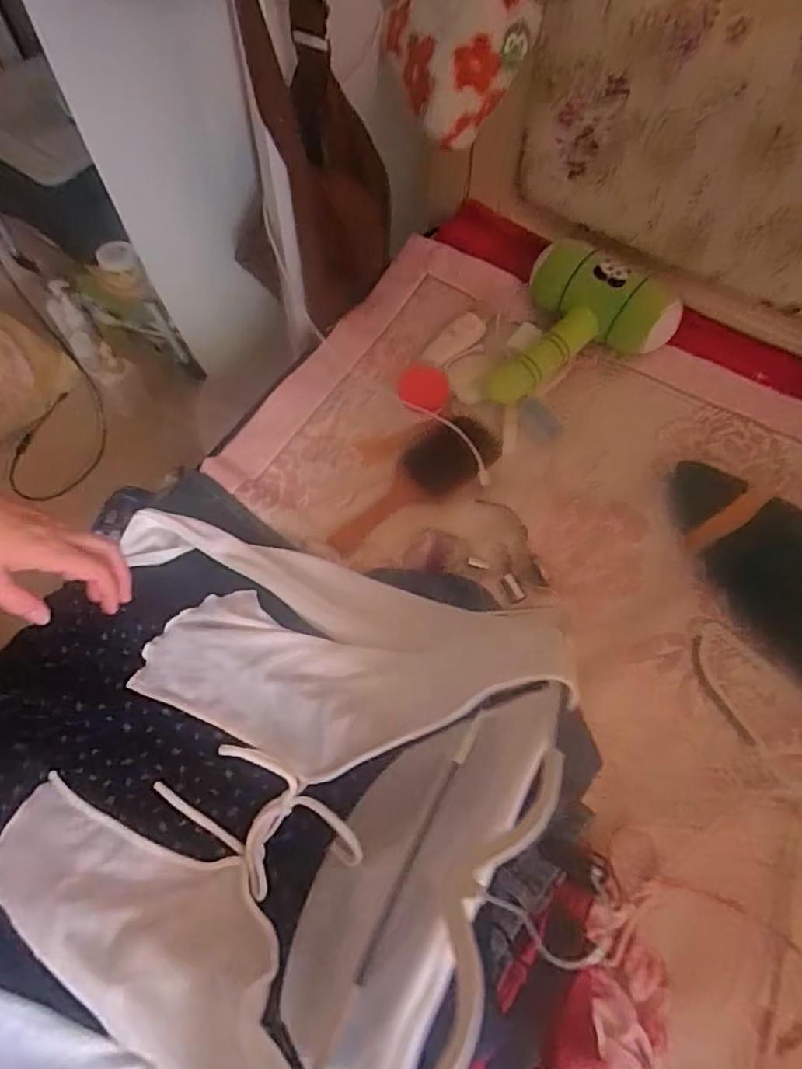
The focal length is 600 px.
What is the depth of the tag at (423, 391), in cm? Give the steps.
Edges: (397, 389), (450, 389)
Real size parallel to the image plane ≈ 6.7 cm
Size in the image = 450 − 397 = 53 px
Distance = focal length × real size / size in the image = 600 × 6.7 / 53 = 75.8 cm
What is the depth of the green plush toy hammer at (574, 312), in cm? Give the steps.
Edges: (573, 239), (503, 406)
Real size parallel to the image plane ≈ 22.8 cm
Size in the image = √((573 − 503)² + (406 − 239)²) = 181 px
Distance = focal length × real size / size in the image = 600 × 22.8 / 181 = 75.6 cm
